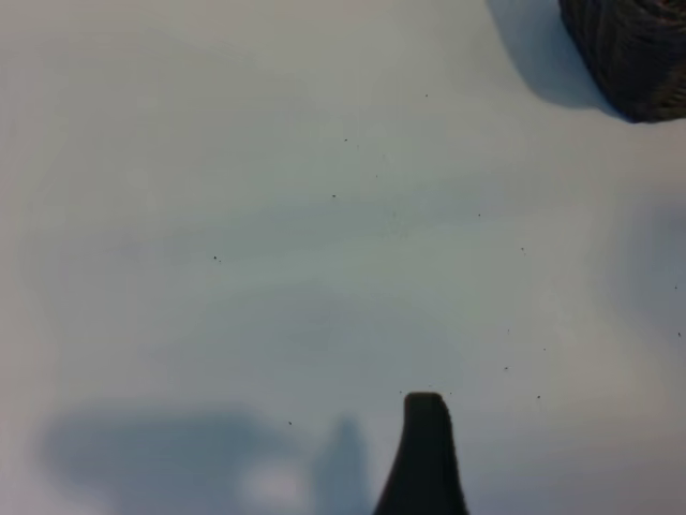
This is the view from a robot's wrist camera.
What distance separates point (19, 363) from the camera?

34.5 cm

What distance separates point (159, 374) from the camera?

34.4 cm

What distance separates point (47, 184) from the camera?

40.0 cm

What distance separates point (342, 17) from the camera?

48.6 cm

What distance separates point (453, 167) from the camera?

41.9 cm

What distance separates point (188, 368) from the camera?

34.6 cm

